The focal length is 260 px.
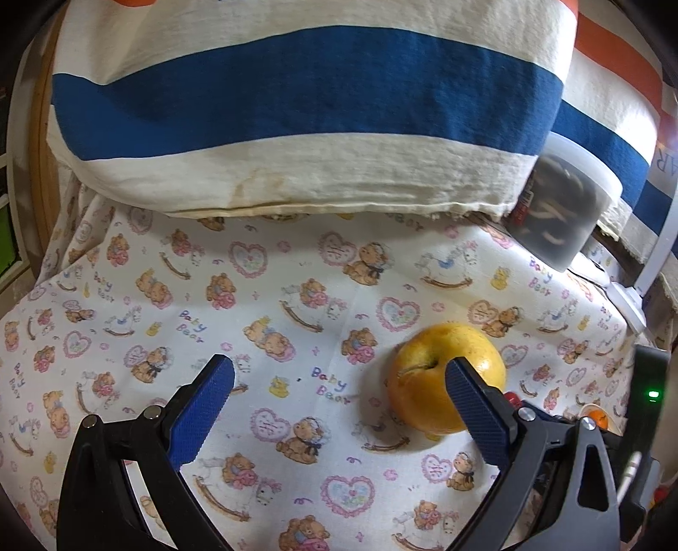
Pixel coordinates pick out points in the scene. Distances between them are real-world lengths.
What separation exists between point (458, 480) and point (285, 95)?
0.930 feet

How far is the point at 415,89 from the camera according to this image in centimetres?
10.2

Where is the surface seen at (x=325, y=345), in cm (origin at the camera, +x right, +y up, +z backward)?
(-1.0, -5.4, -22.1)

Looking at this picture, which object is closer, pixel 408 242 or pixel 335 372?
pixel 408 242

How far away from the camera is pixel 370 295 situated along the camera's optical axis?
20.8 centimetres

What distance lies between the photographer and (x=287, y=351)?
0.21m

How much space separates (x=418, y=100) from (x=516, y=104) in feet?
0.20

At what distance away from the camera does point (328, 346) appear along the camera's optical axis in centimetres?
22.1

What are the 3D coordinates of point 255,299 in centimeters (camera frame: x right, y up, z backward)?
(-7.2, -1.5, -21.9)

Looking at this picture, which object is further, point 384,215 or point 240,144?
point 384,215

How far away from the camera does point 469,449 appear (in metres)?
0.17

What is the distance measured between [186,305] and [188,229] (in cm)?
7.2

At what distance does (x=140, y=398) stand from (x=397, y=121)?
24.1 centimetres

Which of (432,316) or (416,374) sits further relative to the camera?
(432,316)

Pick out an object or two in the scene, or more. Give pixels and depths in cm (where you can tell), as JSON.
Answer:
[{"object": "striped cushion", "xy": [296, 106], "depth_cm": 10.9}, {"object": "clear lidded tub", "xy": [559, 211]}]

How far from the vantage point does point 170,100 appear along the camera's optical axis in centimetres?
9.8

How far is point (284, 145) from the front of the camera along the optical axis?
0.389 ft

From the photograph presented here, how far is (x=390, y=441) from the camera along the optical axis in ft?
0.56
